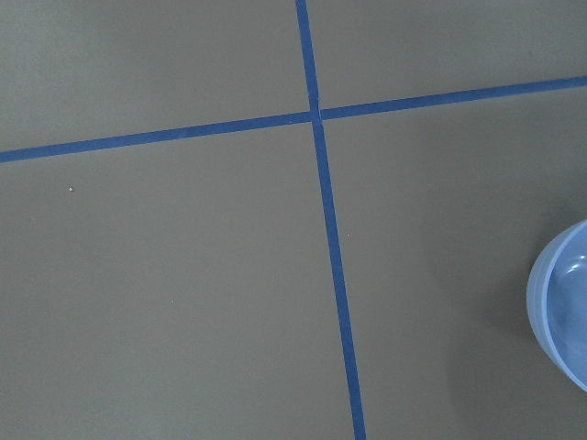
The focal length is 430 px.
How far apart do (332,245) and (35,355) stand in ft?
0.933

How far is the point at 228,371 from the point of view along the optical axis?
0.379m

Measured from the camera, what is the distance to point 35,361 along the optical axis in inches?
15.00

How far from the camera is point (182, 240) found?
386mm

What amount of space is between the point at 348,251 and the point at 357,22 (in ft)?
0.696

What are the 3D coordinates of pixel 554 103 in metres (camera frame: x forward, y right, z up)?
(0.389, 0.238, 0.109)

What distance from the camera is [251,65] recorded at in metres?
0.394

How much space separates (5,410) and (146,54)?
0.347m

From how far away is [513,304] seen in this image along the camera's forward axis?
0.380m

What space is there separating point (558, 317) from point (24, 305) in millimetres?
475

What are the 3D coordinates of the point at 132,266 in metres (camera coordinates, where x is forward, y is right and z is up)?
(0.385, -0.145, -0.039)

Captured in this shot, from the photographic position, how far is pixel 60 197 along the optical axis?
38.9 cm

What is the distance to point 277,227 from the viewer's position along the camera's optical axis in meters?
0.386

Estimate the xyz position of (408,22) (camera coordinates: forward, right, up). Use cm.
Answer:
(39.5, 10.6, 18.5)

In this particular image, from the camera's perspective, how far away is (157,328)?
0.382 m

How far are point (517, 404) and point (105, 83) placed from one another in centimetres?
47.2

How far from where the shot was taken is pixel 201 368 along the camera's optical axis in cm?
38.0

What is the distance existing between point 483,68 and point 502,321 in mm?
230
